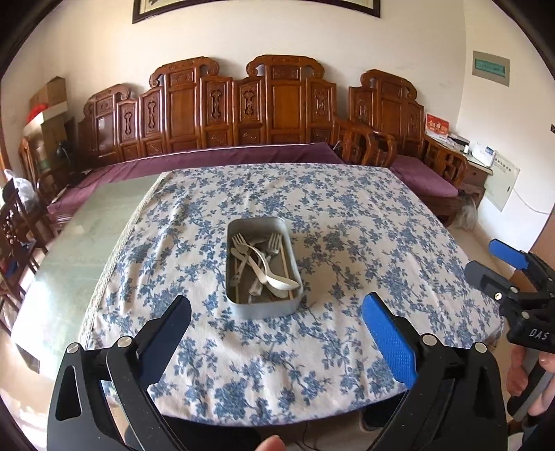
Q: Range to the spot at pixel (285, 64)? Tell me briefly.
A: I'd say 42.2 inches.
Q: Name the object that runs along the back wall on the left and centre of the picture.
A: A carved wooden sofa
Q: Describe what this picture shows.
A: A gripper reaches toward a cloth-covered table holding a grey container of utensils, in a room with carved wooden seating.
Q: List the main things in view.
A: A patterned tablecloth, a grey tray of utensils, carved wooden seats, cardboard boxes and black gripper jaws.
Q: Give me the depth of the spot at pixel (111, 304). Tell me briefly.
A: That's 12.9 inches.
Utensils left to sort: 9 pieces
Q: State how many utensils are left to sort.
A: 9 pieces
Q: What's the z-distance of the point seen at (278, 283) from the camera? Tell me briefly.
A: It's roughly 13.4 inches from the lens.
